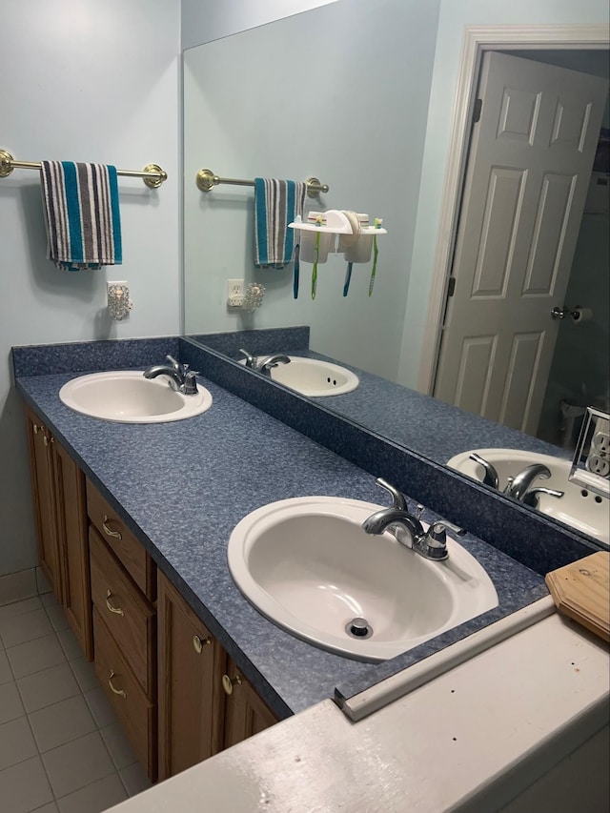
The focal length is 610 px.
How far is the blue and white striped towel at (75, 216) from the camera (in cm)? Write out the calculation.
Edges: (77, 162), (77, 270)
True size ≈ 32.5 cm
Size in the image = 270 − 162 = 108 px
Distance from the camera = focal length × true size / size in the image = 610 × 32.5 / 108 = 183.6 cm
